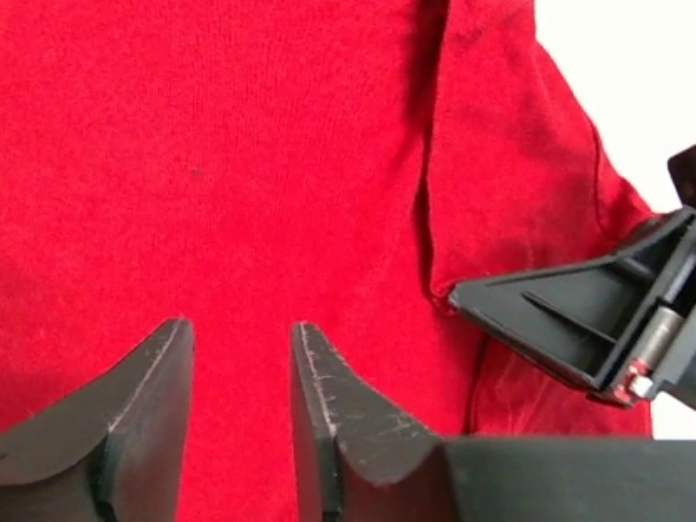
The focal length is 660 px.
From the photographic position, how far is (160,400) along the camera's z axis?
0.117 metres

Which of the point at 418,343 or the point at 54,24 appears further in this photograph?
the point at 418,343

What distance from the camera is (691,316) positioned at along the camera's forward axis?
0.325m

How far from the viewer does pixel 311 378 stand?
108 millimetres

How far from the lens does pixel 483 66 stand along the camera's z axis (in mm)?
370

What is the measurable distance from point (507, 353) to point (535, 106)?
147mm

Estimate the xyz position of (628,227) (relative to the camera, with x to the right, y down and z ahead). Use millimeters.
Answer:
(197, -24, 495)

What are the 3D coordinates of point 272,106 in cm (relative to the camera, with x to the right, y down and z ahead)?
(-3.2, -6.6, 27.9)

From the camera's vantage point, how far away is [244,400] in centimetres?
27.6

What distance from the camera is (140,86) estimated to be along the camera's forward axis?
236mm

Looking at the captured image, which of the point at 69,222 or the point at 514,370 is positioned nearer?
the point at 69,222

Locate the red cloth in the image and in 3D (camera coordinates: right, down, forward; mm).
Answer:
(74,106), at (-95, -54, 219)

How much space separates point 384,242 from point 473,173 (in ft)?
0.254

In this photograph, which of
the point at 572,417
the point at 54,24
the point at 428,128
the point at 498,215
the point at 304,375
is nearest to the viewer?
the point at 304,375

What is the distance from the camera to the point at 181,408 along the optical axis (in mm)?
150

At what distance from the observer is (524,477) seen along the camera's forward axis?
1.35 inches

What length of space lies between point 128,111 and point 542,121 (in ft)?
0.886

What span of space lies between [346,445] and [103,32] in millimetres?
199
